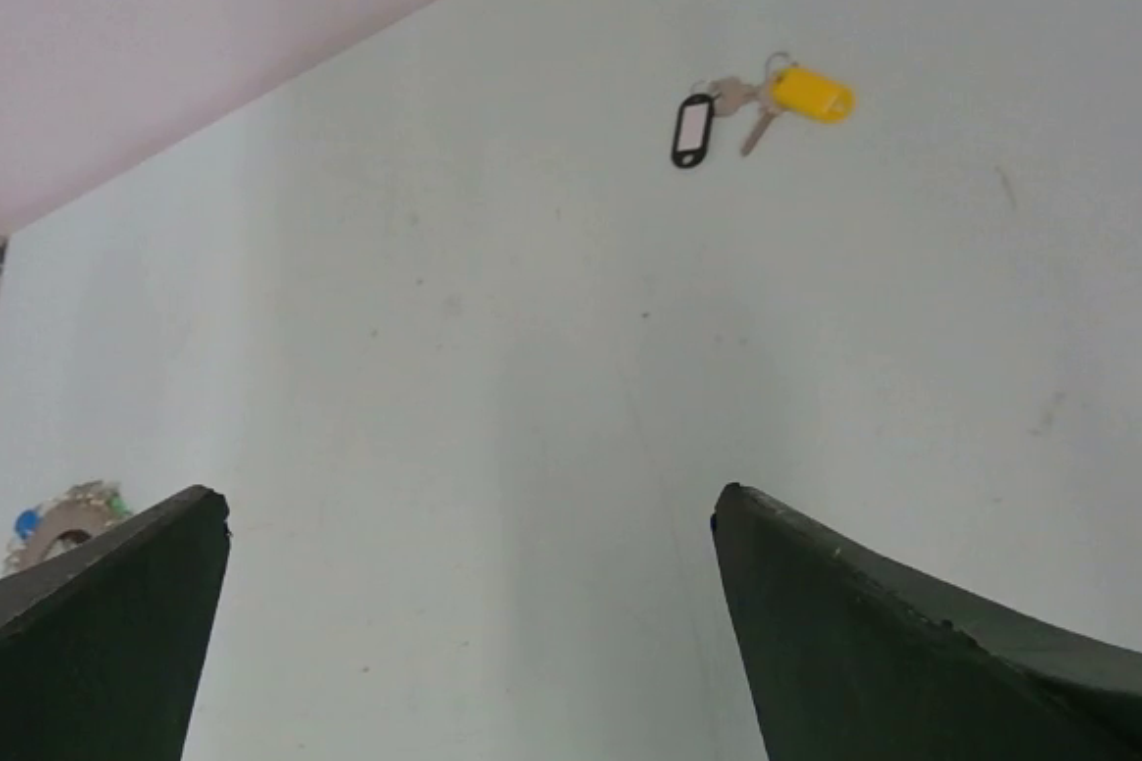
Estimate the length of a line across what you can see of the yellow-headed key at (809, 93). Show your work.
Physical size ≈ 4.6 cm
Endpoints: (774, 81), (851, 109)
Size in the image = sqrt((851 - 774)^2 + (109 - 81)^2) = 82 px
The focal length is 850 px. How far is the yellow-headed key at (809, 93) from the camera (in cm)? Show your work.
Distance from the camera = focal length * physical size / size in the image = 850 * 4.6 / 82 = 47.7 cm
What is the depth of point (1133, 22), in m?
0.392
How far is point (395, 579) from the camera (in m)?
0.508
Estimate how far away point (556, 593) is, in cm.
45.2
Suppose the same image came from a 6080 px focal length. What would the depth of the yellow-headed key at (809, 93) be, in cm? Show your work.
Distance from the camera = focal length * physical size / size in the image = 6080 * 4.6 / 82 = 341.1 cm
